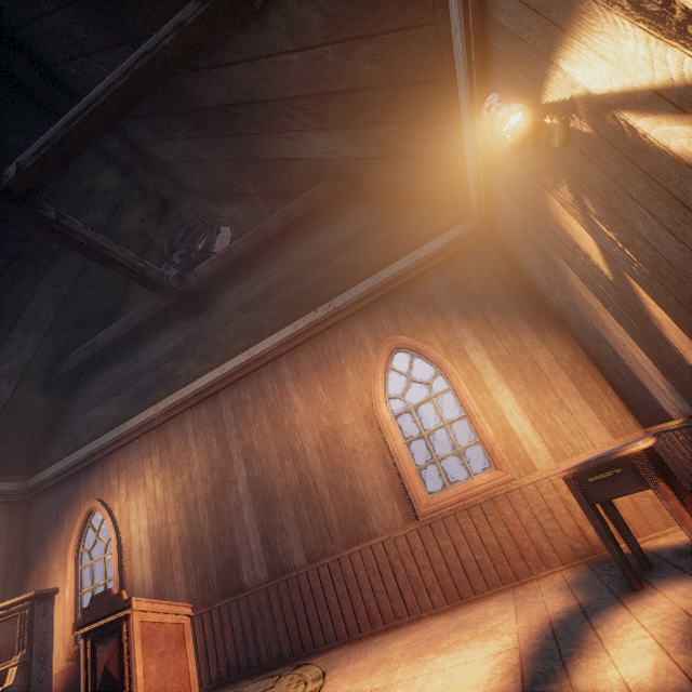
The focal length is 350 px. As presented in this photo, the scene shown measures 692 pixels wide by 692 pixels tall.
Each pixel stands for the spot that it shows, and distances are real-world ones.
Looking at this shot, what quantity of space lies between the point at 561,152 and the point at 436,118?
1.95 meters

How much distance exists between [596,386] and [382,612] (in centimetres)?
346

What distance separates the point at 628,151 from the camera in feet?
6.30

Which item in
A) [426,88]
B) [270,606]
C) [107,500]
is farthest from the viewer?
[107,500]

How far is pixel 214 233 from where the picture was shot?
7.40 meters

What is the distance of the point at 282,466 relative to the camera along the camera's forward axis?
4969 mm

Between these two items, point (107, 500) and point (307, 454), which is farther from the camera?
point (107, 500)

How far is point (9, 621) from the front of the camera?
4.60 meters

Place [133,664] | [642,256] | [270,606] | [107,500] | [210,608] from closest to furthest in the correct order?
[642,256] < [133,664] < [270,606] < [210,608] < [107,500]

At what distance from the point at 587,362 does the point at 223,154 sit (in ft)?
21.1

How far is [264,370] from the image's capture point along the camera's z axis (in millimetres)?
5625

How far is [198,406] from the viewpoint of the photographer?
19.5ft

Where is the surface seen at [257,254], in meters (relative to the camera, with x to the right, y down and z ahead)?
(-1.53, -1.59, 6.02)

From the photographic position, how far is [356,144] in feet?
15.5

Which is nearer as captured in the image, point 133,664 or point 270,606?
point 133,664

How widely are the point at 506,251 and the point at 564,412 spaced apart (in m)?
2.17

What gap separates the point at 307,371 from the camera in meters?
5.30

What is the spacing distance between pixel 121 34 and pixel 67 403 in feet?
22.3

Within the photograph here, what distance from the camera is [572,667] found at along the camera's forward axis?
6.24 feet

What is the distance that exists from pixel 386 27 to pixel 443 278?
9.19 ft

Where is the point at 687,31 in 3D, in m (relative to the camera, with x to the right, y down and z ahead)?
(1.34, -1.23, 1.36)

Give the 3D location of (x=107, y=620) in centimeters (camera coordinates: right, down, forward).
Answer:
(-194, 223, 281)

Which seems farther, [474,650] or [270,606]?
[270,606]
